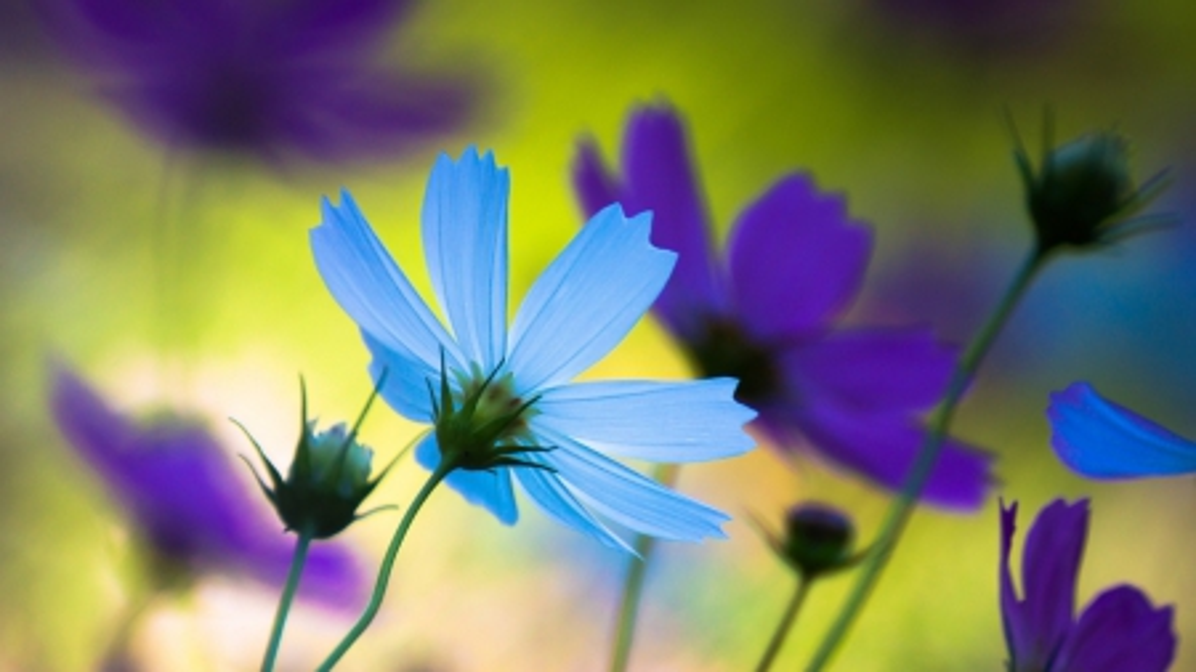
Give me the depth of the dark flower core at <485, 423>. -> 30.3 centimetres
Estimate the camera's range to the green bud at <320, 479>. -> 30.0 centimetres
Find the distance between the spot at <897, 413> and the dark flower core at <485, 423>. -> 17.3 centimetres
